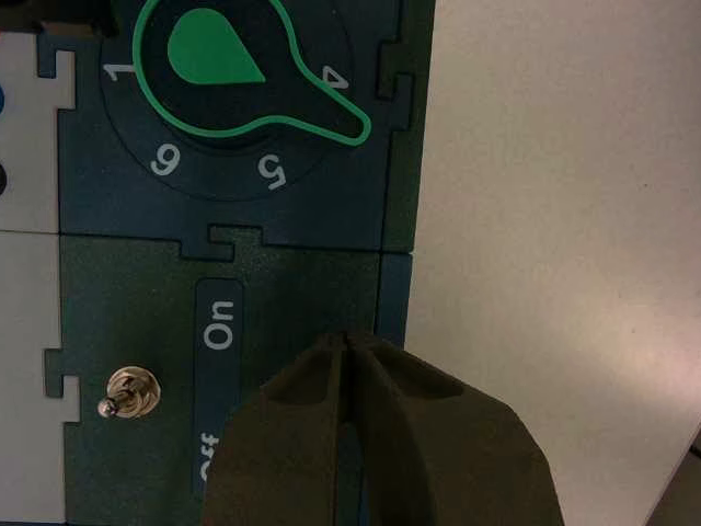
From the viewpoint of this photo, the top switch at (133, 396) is 0.142 meters away.
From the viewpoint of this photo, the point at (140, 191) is 0.138 meters away.
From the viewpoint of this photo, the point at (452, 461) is 0.072 meters away.
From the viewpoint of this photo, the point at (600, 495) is 0.280 meters away.
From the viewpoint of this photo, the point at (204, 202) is 0.140 meters away.
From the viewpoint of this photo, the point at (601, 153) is 0.245 meters away.
